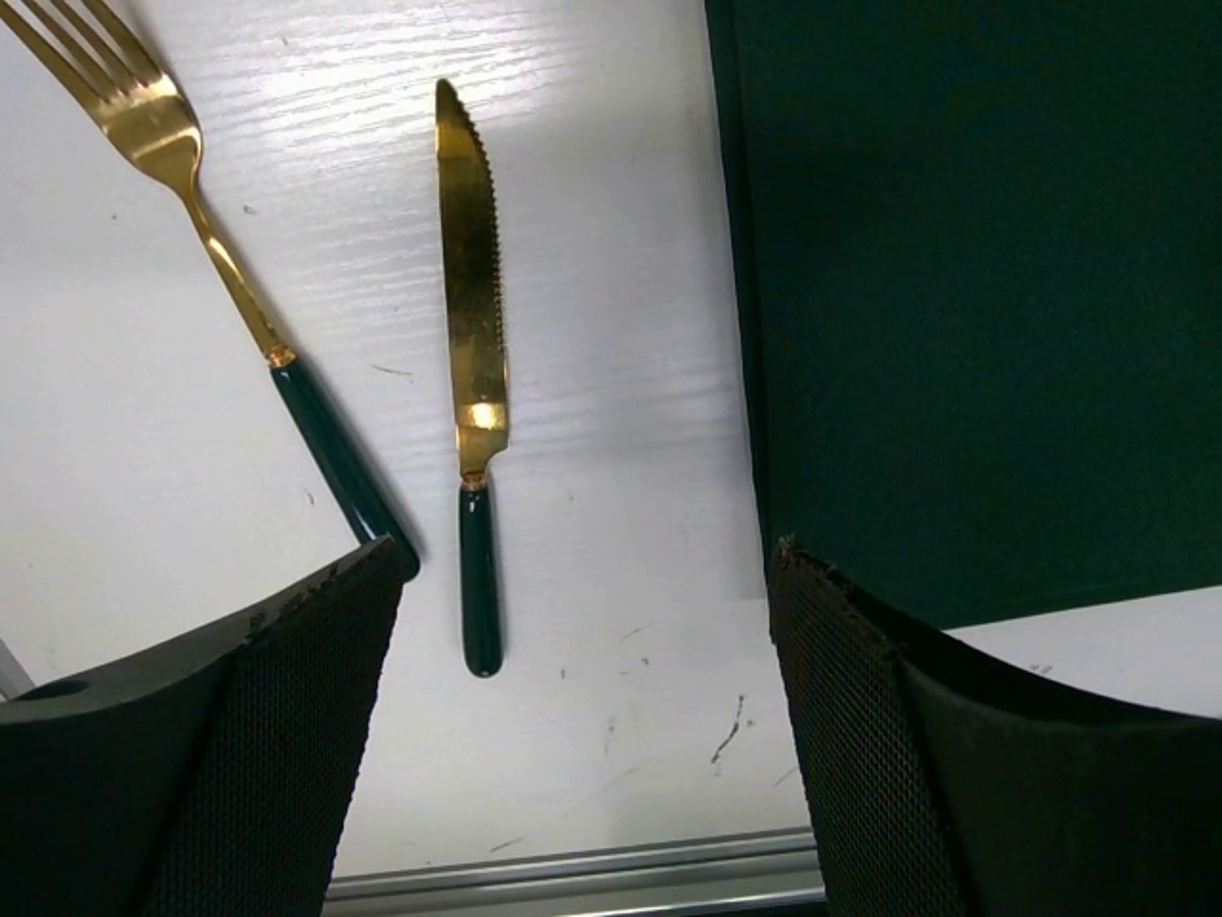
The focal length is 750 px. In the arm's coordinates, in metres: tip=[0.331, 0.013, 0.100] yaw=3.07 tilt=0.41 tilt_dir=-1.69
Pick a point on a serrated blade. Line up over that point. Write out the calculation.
Serrated blade: at (468, 205)
Where the gripper would land: (586, 388)
Error right in the image ≈ -0.032 m
Error up in the image ≈ 0.054 m
Image right, in the arm's axes = (cos(yaw), sin(yaw)) = (cos(3.07), sin(3.07)) = (-0.997, 0.072)
Image up, in the arm's axes = (-sin(yaw), cos(yaw)) = (-0.072, -0.997)
Move = error right · image right + error up · image up = -0.032 · (-0.997, 0.072) + 0.054 · (-0.072, -0.997) = (0.028, -0.056) m
Target = tip + move = (0.331, 0.013) + (0.028, -0.056) = (0.359, -0.043) m
Distance to move = √(0.028² + (-0.056)²) = 0.063 m
Lined up already (within 0.02 m)? 0.063 ≥ 0.02, so no
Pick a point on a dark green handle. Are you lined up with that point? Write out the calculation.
Dark green handle: at (482, 606)
Where the gripper would land: (586, 388)
Error right in the image ≈ -0.037 m
Error up in the image ≈ -0.080 m
Image right, in the arm's axes = (cos(yaw), sin(yaw)) = (cos(3.07), sin(3.07)) = (-0.997, 0.072)
Image up, in the arm's axes = (-sin(yaw), cos(yaw)) = (-0.072, -0.997)
Move = error right · image right + error up · image up = -0.037 · (-0.997, 0.072) + (-0.080) · (-0.072, -0.997) = (0.043, 0.077) m
Target = tip + move = (0.331, 0.013) + (0.043, 0.077) = (0.374, 0.090) m
Distance to move = √(0.043² + 0.077²) = 0.088 m
Lined up (within 0.02 m)? 0.088 ≥ 0.02, so no
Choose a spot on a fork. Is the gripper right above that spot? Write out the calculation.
Fork: at (125, 90)
Where the gripper would land: (586, 388)
Error right in the image ≈ -0.113 m
Error up in the image ≈ 0.081 m
Image right, in the arm's axes = (cos(yaw), sin(yaw)) = (cos(3.07), sin(3.07)) = (-0.997, 0.072)
Image up, in the arm's axes = (-sin(yaw), cos(yaw)) = (-0.072, -0.997)
Move = error right · image right + error up · image up = -0.113 · (-0.997, 0.072) + 0.081 · (-0.072, -0.997) = (0.107, -0.089) m
Target = tip + move = (0.331, 0.013) + (0.107, -0.089) = (0.438, -0.076) m
Distance to move = √(0.107² + (-0.089)²) = 0.139 m
Lined up (within 0.02 m)? 0.139 ≥ 0.02, so no
